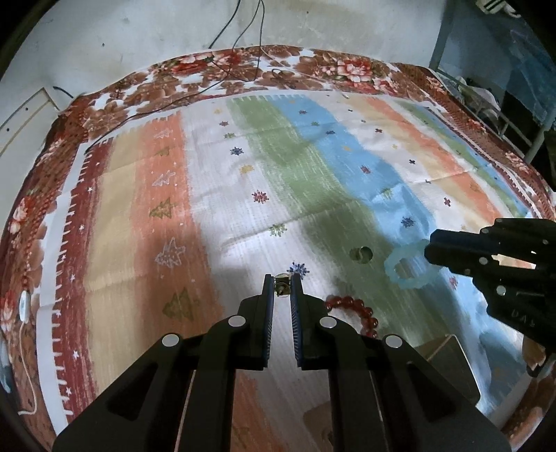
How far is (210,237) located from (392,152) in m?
0.39

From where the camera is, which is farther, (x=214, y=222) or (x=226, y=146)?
(x=226, y=146)

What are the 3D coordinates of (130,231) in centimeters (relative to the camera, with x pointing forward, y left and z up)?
(23.5, 20.3, -0.2)

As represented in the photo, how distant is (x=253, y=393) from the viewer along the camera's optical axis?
14.8 centimetres

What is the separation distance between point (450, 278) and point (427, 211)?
121 millimetres

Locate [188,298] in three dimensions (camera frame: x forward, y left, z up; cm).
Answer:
(19.8, 9.6, -7.2)

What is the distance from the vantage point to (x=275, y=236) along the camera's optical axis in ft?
0.82

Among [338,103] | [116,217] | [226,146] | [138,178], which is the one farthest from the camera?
[338,103]

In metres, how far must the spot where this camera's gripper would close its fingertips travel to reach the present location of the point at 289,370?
0.10

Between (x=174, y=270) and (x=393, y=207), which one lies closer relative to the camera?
(x=174, y=270)

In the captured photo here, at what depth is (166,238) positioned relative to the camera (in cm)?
23.5

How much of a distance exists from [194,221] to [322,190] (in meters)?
0.18

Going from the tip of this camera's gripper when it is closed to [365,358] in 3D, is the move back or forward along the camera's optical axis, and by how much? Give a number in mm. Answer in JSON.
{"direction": "back", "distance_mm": 74}

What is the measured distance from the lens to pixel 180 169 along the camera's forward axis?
12.04 inches

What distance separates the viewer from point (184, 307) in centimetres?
19.2

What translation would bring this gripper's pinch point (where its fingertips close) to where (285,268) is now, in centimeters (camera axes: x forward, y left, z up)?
(9.9, -0.5, -0.7)

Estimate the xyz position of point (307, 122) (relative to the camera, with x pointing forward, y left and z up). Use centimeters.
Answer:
(42.1, -5.6, 23.4)

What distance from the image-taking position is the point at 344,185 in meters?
0.31

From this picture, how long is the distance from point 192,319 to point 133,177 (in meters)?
0.26

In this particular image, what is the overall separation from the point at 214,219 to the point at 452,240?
0.820ft

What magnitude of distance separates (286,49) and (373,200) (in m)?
0.78

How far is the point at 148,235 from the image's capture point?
0.770 feet

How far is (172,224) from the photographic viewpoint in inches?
9.69

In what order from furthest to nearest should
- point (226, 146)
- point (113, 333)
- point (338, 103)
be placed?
1. point (338, 103)
2. point (226, 146)
3. point (113, 333)

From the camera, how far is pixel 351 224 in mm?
271

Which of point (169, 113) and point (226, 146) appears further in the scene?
point (169, 113)

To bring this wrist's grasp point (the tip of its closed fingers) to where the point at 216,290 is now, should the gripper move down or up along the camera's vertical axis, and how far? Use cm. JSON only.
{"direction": "down", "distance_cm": 2.8}
